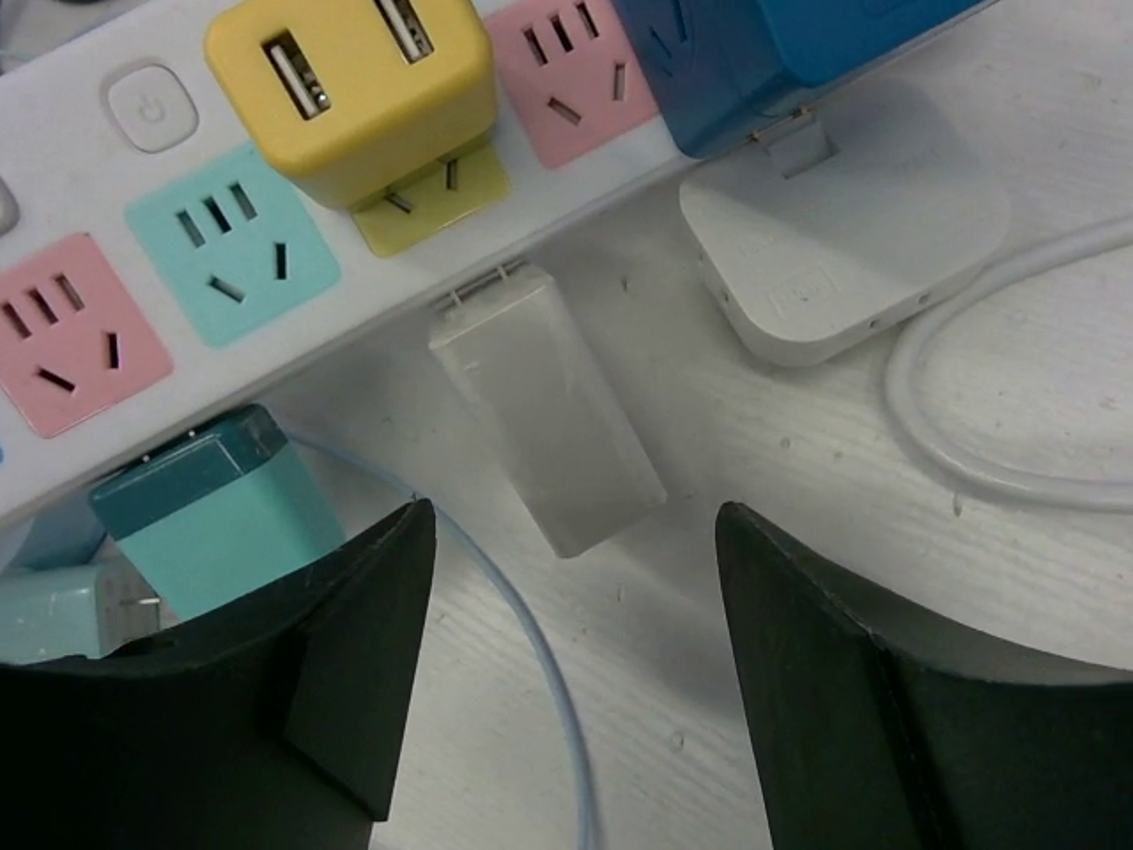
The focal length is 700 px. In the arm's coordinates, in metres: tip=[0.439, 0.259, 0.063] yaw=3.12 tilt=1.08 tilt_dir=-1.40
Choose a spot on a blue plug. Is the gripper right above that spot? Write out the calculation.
Blue plug: pixel (795, 45)
Going straight down, the gripper lands at: (586, 521)
Gap right in the image ≈ 0.051 m
Gap up in the image ≈ 0.062 m
Image right, in the arm's axes = (cos(yaw), sin(yaw)) = (cos(3.12), sin(3.12)) = (-1.000, 0.022)
Image up, in the arm's axes = (-sin(yaw), cos(yaw)) = (-0.022, -1.000)
Move = gap right · image right + gap up · image up = 0.051 · (-1.000, 0.022) + 0.062 · (-0.022, -1.000) = (-0.052, -0.061) m
Target = tip + move = (0.439, 0.259) + (-0.052, -0.061) = (0.387, 0.198) m
Distance to move = √((-0.052)² + (-0.061)²) = 0.080 m
Lined up (within 0.02 m)? 0.080 ≥ 0.02, so no
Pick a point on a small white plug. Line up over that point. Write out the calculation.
Small white plug: pixel (549, 417)
Going straight down, the gripper lands at: (586, 521)
Gap right in the image ≈ -0.003 m
Gap up in the image ≈ 0.022 m
Image right, in the arm's axes = (cos(yaw), sin(yaw)) = (cos(3.12), sin(3.12)) = (-1.000, 0.022)
Image up, in the arm's axes = (-sin(yaw), cos(yaw)) = (-0.022, -1.000)
Move = gap right · image right + gap up · image up = -0.003 · (-1.000, 0.022) + 0.022 · (-0.022, -1.000) = (0.003, -0.022) m
Target = tip + move = (0.439, 0.259) + (0.003, -0.022) = (0.442, 0.237) m
Distance to move = √(0.003² + (-0.022)²) = 0.022 m
Lined up to begin with (within 0.02 m)? 0.022 ≥ 0.02, so no
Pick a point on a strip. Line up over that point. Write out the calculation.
Strip: pixel (160, 293)
Going straight down, the gripper lands at: (586, 521)
Gap right in the image ≈ -0.077 m
Gap up in the image ≈ 0.046 m
Image right, in the arm's axes = (cos(yaw), sin(yaw)) = (cos(3.12), sin(3.12)) = (-1.000, 0.022)
Image up, in the arm's axes = (-sin(yaw), cos(yaw)) = (-0.022, -1.000)
Move = gap right · image right + gap up · image up = -0.077 · (-1.000, 0.022) + 0.046 · (-0.022, -1.000) = (0.076, -0.048) m
Target = tip + move = (0.439, 0.259) + (0.076, -0.048) = (0.515, 0.211) m
Distance to move = √(0.076² + (-0.048)²) = 0.090 m
Lined up to begin with (within 0.02 m)? 0.090 ≥ 0.02, so no
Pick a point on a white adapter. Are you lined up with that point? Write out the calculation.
White adapter: pixel (841, 231)
Going straight down, the gripper lands at: (586, 521)
Gap right in the image ≈ 0.058 m
Gap up in the image ≈ 0.065 m
Image right, in the arm's axes = (cos(yaw), sin(yaw)) = (cos(3.12), sin(3.12)) = (-1.000, 0.022)
Image up, in the arm's axes = (-sin(yaw), cos(yaw)) = (-0.022, -1.000)
Move = gap right · image right + gap up · image up = 0.058 · (-1.000, 0.022) + 0.065 · (-0.022, -1.000) = (-0.059, -0.064) m
Target = tip + move = (0.439, 0.259) + (-0.059, -0.064) = (0.380, 0.195) m
Distance to move = √((-0.059)² + (-0.064)²) = 0.087 m
Lined up (within 0.02 m)? 0.087 ≥ 0.02, so no
